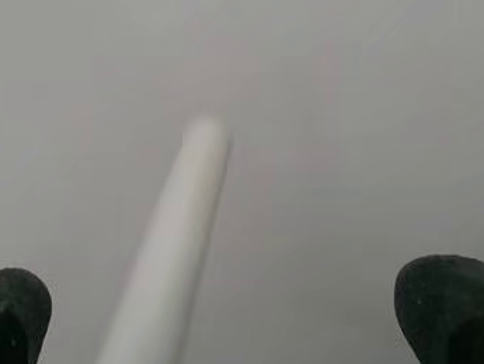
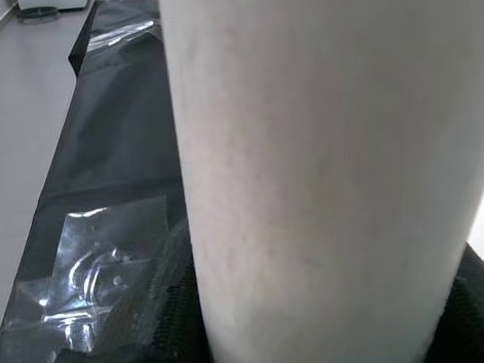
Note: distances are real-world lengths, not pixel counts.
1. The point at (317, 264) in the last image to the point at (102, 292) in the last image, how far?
~7.5 inches
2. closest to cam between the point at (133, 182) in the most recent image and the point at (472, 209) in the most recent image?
the point at (472, 209) in the most recent image
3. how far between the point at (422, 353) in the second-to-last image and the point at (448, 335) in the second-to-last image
~0.4 inches
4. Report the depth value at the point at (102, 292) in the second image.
~8.7 inches
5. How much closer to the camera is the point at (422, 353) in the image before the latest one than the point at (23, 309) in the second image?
4.7 inches
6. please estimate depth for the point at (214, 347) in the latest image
~2.6 inches
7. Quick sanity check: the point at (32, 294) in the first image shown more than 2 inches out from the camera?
yes
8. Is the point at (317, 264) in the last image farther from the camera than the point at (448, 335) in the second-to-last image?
no
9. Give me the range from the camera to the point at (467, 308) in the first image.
~3.3 inches
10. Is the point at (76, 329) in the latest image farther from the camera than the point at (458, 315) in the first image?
yes
